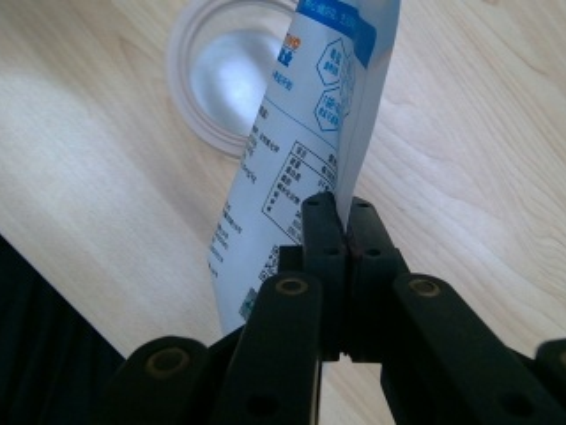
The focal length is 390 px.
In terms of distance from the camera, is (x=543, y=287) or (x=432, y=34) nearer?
(x=432, y=34)

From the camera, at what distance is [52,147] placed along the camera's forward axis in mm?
252

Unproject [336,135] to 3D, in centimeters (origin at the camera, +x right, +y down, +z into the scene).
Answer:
(1.7, -2.4, 11.7)

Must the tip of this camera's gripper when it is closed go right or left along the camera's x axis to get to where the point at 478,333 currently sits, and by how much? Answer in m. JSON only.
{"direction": "right", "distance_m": 0.016}

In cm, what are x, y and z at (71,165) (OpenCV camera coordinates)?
(-13.6, -3.0, 25.4)

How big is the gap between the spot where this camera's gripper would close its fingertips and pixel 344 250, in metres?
0.030

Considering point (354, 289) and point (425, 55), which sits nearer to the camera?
point (354, 289)

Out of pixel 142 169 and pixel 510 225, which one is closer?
pixel 142 169

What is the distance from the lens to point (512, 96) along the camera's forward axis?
0.275 m

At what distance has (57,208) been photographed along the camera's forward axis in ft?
0.836

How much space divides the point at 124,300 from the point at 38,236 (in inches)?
2.69

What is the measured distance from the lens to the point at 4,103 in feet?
0.813

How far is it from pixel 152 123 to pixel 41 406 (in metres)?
0.212

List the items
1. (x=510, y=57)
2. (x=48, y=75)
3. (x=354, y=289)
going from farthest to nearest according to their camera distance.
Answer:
(x=510, y=57)
(x=48, y=75)
(x=354, y=289)

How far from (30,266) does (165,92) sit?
5.81 inches

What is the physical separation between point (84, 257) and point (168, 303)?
0.063 m

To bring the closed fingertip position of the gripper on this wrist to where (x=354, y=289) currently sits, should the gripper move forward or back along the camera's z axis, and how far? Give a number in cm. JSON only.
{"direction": "back", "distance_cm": 3.2}

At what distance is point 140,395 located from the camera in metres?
0.051

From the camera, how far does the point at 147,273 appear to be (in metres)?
0.263

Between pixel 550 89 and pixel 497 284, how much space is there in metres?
0.152

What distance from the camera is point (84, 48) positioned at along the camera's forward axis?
249 mm

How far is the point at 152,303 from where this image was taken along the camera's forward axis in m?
0.264

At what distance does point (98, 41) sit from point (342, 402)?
0.299 metres

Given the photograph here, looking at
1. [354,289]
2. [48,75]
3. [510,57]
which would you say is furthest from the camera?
[510,57]

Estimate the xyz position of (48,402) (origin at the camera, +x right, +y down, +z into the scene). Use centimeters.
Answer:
(-16.4, 13.4, 27.7)

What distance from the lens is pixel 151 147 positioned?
257 mm

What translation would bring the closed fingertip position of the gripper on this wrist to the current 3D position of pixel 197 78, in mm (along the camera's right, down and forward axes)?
(-54, -68, 68)
